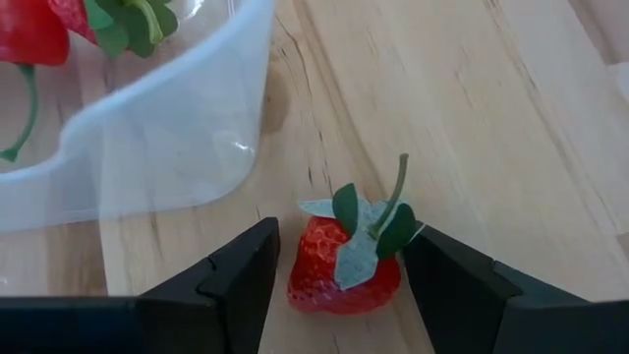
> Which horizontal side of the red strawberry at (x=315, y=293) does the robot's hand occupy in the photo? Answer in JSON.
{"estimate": "right"}
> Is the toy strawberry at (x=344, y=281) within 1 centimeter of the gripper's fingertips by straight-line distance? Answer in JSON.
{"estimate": false}
